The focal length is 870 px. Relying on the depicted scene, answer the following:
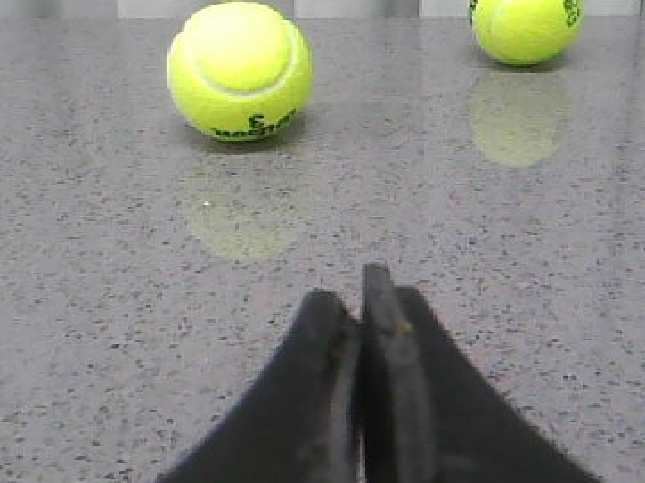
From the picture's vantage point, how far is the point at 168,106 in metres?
0.498

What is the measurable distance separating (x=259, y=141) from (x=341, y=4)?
0.249 meters

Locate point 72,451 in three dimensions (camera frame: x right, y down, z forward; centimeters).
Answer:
(-6.7, 5.6, 24.7)

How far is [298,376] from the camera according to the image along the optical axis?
3.79 inches

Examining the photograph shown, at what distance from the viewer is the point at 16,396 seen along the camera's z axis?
27.0 cm

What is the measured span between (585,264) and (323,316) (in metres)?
0.227

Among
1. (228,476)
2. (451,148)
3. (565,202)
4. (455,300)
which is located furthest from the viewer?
(451,148)

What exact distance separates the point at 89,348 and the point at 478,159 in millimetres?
204

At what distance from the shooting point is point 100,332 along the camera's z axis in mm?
297

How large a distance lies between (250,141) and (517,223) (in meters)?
0.153

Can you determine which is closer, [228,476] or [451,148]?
[228,476]

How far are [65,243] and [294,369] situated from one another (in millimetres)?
275

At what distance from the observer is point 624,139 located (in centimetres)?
41.9

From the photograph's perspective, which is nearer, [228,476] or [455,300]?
[228,476]

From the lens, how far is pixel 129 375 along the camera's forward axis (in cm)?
27.5

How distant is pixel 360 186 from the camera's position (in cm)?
38.8

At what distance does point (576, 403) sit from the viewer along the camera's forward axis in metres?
0.251

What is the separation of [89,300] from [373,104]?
224 millimetres

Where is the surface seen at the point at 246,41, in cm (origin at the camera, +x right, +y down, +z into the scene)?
(-3.5, -9.2, 39.9)

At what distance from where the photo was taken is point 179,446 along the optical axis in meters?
0.245

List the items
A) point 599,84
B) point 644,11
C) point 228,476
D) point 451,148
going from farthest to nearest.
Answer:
point 644,11 > point 599,84 > point 451,148 > point 228,476

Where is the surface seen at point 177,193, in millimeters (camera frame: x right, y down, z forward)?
(-65, -22, 393)

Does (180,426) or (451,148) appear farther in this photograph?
(451,148)
